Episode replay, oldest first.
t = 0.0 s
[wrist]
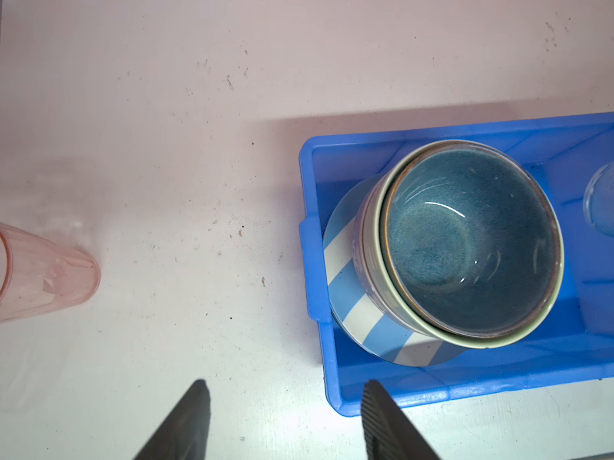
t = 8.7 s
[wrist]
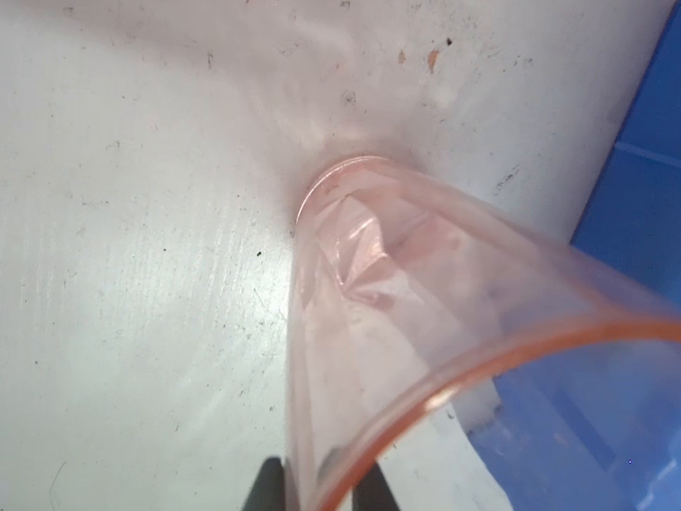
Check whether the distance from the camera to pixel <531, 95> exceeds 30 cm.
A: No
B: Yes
A
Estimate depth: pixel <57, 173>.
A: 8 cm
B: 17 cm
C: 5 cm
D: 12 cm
B
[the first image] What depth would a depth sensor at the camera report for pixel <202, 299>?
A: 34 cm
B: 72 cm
A
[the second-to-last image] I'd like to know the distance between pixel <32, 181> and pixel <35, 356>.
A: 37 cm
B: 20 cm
B
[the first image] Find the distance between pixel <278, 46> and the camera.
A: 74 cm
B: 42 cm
B
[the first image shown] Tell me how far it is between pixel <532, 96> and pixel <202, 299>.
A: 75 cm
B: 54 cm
B
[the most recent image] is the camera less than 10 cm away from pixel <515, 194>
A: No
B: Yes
A
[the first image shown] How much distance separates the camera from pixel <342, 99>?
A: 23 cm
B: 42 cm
B
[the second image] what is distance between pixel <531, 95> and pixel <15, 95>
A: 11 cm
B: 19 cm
B
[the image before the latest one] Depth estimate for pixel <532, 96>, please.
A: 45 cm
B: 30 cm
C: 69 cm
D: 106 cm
A
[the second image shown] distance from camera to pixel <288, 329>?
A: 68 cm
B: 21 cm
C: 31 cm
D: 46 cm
B
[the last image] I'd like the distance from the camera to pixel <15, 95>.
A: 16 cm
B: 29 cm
A
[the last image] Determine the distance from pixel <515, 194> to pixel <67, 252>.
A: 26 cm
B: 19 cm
B
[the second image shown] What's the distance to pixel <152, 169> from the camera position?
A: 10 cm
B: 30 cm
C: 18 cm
C
